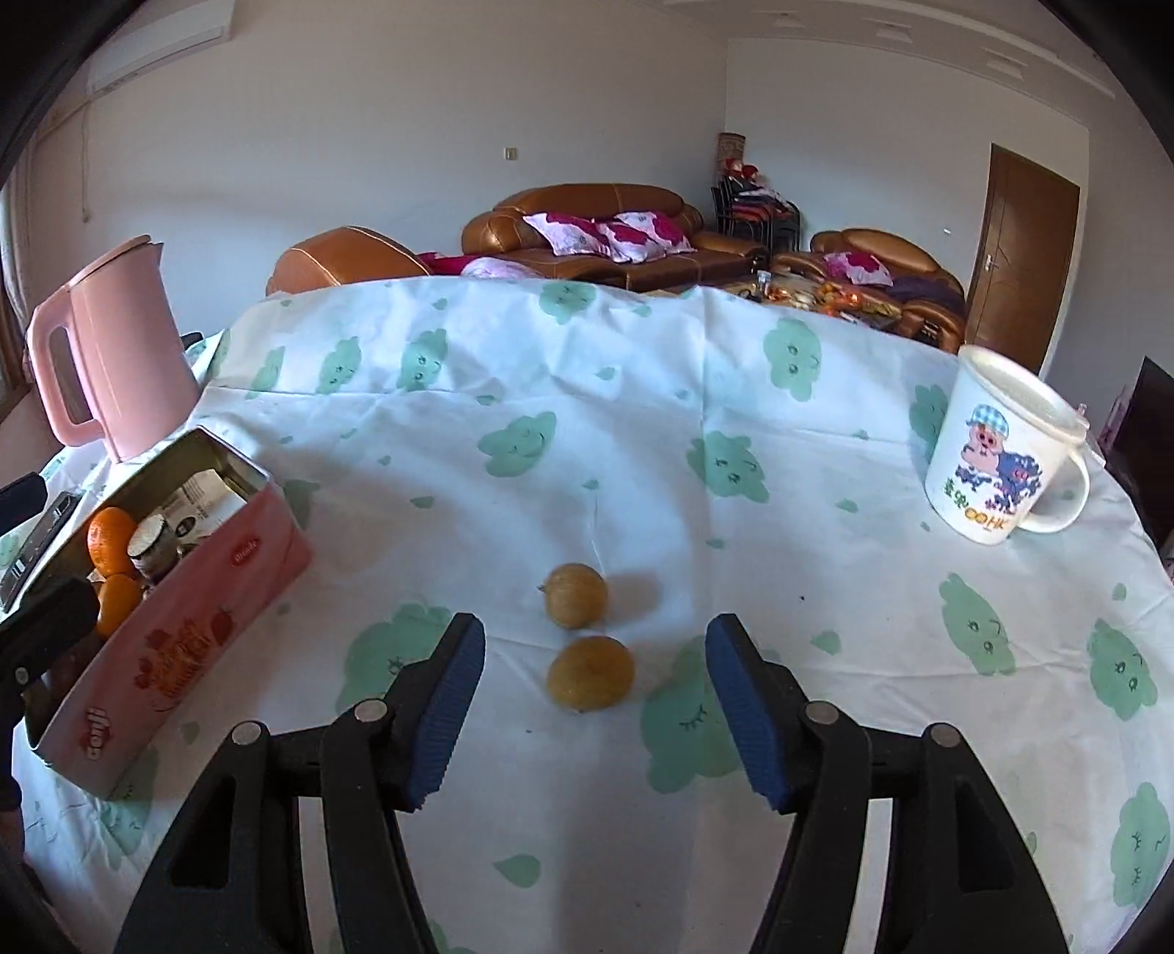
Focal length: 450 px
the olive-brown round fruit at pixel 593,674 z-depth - 13.7 cm.
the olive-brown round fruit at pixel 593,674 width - 2.9 cm.
